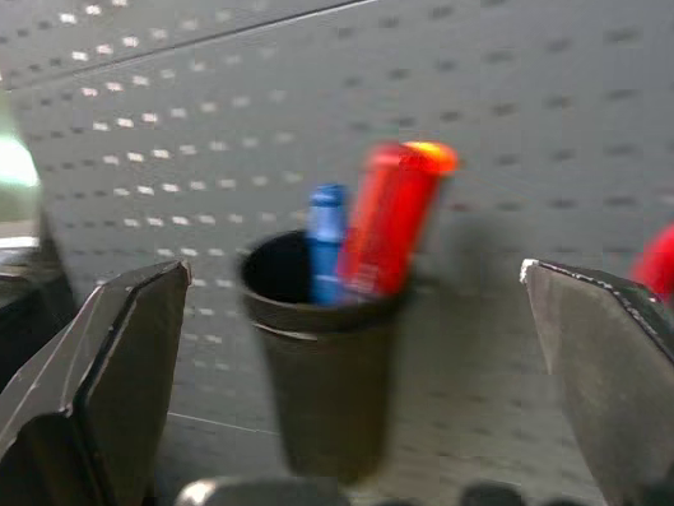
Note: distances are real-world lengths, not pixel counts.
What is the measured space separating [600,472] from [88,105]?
38.1 cm

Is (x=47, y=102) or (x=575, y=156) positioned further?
(x=47, y=102)

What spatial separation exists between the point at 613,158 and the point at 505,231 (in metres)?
0.06

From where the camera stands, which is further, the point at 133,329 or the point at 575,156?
the point at 575,156

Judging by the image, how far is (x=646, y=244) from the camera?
0.798ft

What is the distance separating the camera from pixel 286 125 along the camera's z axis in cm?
29.9

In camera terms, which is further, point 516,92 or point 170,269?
point 516,92

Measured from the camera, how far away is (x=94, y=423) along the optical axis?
64mm

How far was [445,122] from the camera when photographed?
25.9 cm

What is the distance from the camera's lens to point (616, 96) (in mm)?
224

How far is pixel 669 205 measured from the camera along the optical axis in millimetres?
233

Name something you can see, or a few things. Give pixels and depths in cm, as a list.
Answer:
- red-handled screwdriver (387,218): 22.9 cm

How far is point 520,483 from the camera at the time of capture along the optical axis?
0.34 m

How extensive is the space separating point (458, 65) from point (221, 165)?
165 mm

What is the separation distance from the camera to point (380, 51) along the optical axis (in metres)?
0.26

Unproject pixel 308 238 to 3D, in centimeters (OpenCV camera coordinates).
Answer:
(-1.7, -0.8, 30.2)

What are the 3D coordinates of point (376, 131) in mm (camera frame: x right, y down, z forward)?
(22, -67, 277)

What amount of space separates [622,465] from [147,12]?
0.34 m
